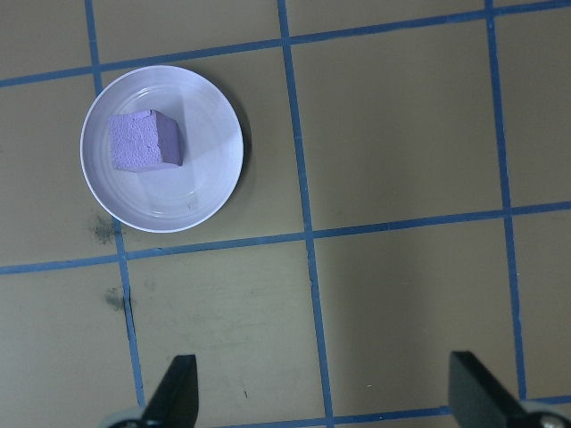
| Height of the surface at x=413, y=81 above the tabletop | 0.0 cm |
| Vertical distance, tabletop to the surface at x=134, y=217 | 1.8 cm |
